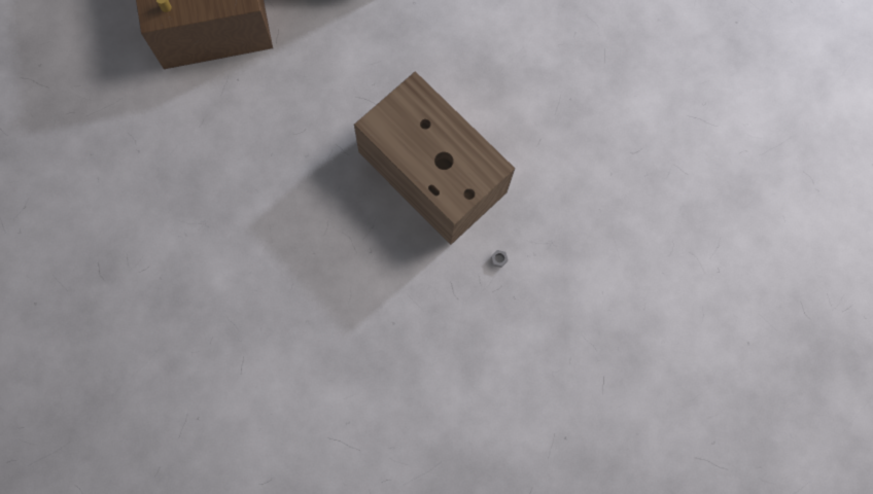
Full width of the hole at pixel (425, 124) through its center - 1 centimetre
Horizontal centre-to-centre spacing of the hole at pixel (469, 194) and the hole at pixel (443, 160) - 3 centimetres
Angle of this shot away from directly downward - 14 deg
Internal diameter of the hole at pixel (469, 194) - 1 centimetre
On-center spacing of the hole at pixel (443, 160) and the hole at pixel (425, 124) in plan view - 3 centimetres
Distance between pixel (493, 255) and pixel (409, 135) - 13 centimetres
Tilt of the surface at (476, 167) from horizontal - 0 deg
